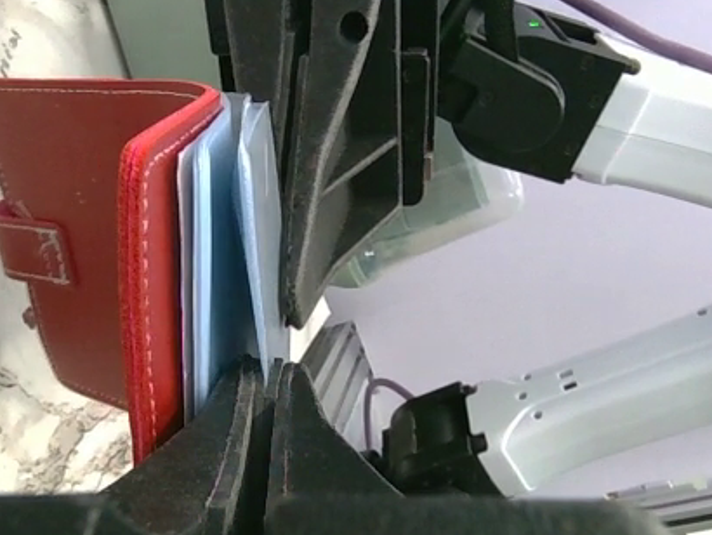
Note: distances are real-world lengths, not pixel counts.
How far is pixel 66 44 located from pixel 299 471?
1.212 feet

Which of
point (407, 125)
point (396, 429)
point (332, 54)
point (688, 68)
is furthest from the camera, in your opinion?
point (396, 429)

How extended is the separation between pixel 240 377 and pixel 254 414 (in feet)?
0.06

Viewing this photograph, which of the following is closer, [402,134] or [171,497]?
[171,497]

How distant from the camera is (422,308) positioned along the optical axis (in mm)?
769

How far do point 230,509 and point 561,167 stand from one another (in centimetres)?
27.0

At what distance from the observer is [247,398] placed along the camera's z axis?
114mm

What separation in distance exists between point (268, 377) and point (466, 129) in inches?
7.63

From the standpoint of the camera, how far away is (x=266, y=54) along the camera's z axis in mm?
187

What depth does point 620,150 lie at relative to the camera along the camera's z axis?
30.9 centimetres

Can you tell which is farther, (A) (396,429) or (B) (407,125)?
(A) (396,429)

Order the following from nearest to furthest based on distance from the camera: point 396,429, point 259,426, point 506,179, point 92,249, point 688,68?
point 259,426 → point 92,249 → point 688,68 → point 506,179 → point 396,429

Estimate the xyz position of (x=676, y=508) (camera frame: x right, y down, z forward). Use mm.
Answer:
(344, 259, 749)

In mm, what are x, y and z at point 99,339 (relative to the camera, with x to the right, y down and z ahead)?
(-62, 17, 159)

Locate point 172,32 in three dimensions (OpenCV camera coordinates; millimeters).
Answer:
(-115, -148, 424)

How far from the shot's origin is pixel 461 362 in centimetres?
77.7

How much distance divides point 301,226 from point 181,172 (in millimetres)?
65

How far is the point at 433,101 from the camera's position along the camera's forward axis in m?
0.23

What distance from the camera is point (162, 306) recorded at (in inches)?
4.28

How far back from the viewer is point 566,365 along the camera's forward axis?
1.458ft

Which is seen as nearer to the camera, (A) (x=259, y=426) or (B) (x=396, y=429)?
(A) (x=259, y=426)

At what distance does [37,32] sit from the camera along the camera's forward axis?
0.36m

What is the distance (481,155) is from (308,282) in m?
0.16
